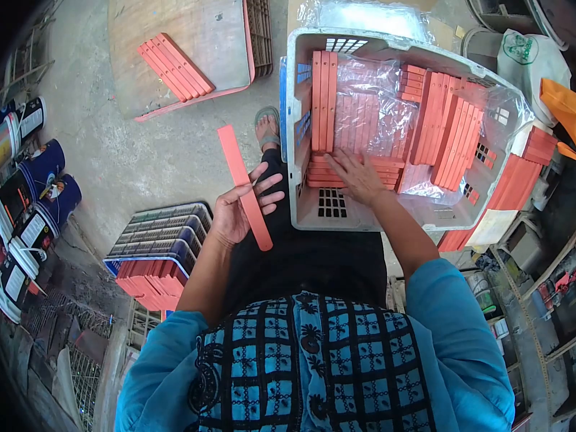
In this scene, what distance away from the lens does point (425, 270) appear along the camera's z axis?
248 millimetres

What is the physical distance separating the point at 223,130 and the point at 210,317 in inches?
11.80

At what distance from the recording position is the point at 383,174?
496 millimetres

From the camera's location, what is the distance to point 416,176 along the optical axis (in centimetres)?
48.7

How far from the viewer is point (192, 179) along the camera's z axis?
3.297 feet

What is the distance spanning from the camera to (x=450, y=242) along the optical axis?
65.2cm

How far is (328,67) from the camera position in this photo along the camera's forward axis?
35.6 centimetres

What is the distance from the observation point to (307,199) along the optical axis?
53.0 centimetres

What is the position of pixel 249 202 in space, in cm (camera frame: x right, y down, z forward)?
(-6.5, -2.2, 37.2)

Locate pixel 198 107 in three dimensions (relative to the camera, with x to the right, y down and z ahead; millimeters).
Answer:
(-376, -443, 782)

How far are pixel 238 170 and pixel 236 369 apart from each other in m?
0.287

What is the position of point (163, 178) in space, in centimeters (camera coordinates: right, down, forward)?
(-63.7, -19.2, 98.8)

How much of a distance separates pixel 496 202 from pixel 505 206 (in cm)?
9.3

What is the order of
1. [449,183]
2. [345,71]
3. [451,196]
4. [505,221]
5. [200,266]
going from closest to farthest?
[200,266] → [345,71] → [449,183] → [451,196] → [505,221]

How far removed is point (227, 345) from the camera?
16.4 centimetres

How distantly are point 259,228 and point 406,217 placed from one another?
0.870 feet

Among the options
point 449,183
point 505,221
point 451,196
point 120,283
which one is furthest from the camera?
point 120,283

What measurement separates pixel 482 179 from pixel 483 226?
36.8cm

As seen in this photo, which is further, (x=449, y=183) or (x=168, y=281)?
(x=168, y=281)

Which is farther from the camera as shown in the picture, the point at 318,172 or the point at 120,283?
the point at 120,283

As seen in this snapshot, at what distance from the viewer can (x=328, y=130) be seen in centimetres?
44.4

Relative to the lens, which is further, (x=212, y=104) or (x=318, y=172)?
(x=212, y=104)

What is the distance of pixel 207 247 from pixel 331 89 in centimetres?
37.4
